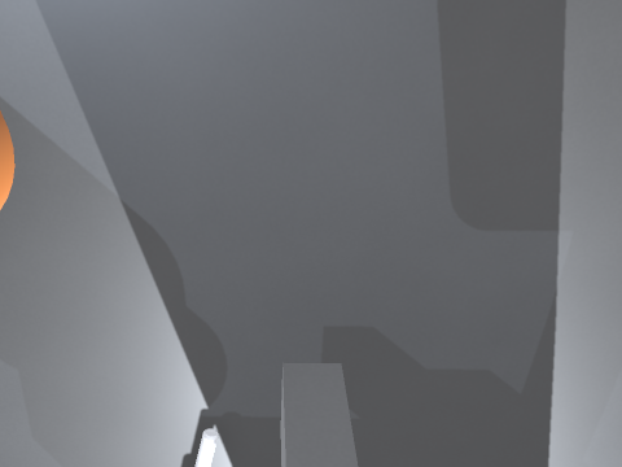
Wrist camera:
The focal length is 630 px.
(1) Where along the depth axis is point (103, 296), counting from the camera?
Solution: 14.3 centimeters
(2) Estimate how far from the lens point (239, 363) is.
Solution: 15.3 centimeters
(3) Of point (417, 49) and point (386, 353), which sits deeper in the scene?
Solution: Point (386, 353)
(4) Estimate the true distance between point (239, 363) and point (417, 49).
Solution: 8.4 centimeters
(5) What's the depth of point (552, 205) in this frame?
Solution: 13.8 centimeters
